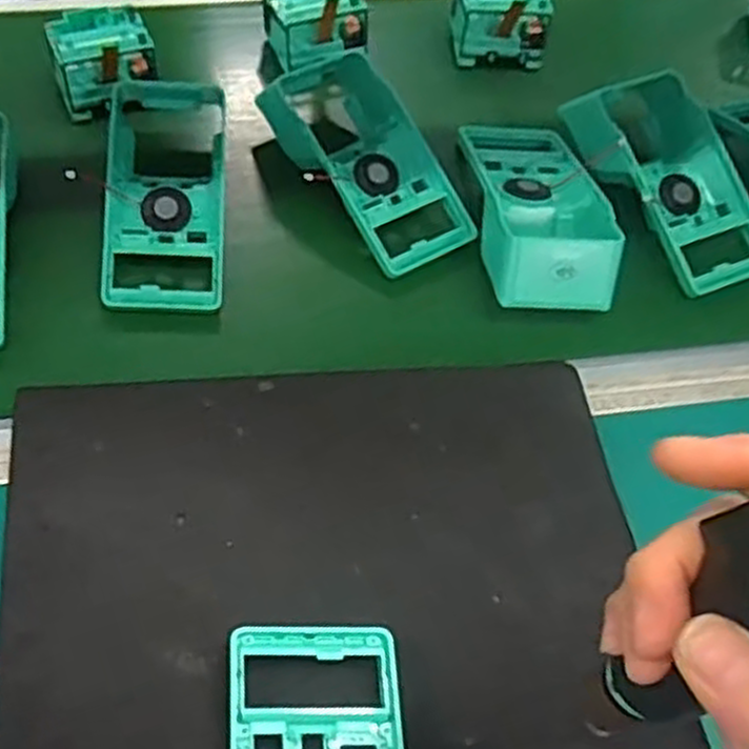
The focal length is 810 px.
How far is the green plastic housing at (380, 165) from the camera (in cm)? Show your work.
Opposite edges: (299, 66), (433, 263)
Real span: about 17.5 cm
Apparent span = sqrt((433 - 299)^2 + (263 - 66)^2) = 238 px
Depth = focal length * real span / apparent span = 810 * 17.5 / 238 = 59.6 cm
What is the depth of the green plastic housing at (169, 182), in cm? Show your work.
Opposite edges: (167, 82), (161, 312)
Real span: about 16.4 cm
Apparent span = sqrt((167 - 161)^2 + (312 - 82)^2) = 230 px
Depth = focal length * real span / apparent span = 810 * 16.4 / 230 = 57.8 cm
